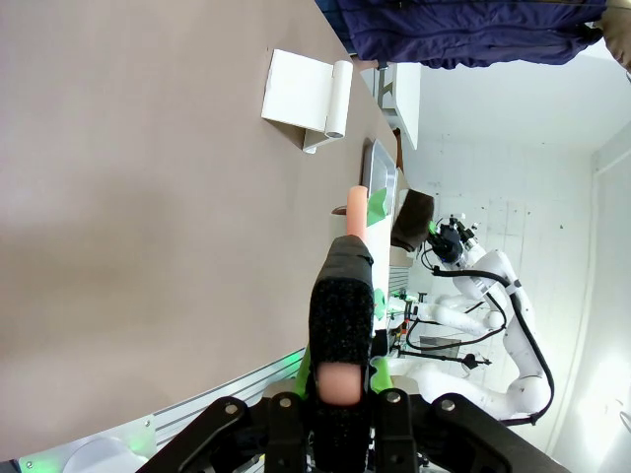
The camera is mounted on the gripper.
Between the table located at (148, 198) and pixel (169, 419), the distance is 0.240m.
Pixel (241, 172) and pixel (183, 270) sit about 0.139m from each other.
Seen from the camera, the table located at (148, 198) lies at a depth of 0.291m.
